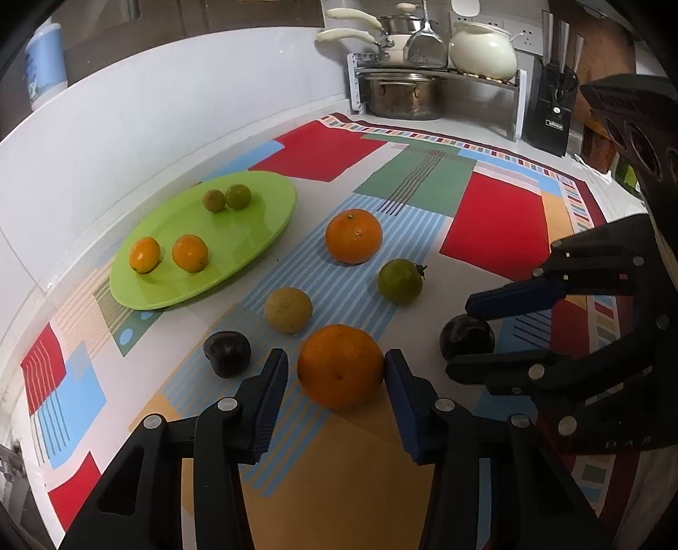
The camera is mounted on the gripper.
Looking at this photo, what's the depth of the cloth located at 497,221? Along the camera's viewing axis, the cloth located at 497,221 is 8.6 inches out.
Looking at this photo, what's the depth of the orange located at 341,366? Along the camera's viewing axis, the orange located at 341,366 is 4.1 inches out.
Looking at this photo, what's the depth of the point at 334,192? Along the camera's viewing axis, the point at 334,192 is 10.9 inches out.
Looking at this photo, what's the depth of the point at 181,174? Along the camera's viewing axis, the point at 181,174 is 11.8 inches out.
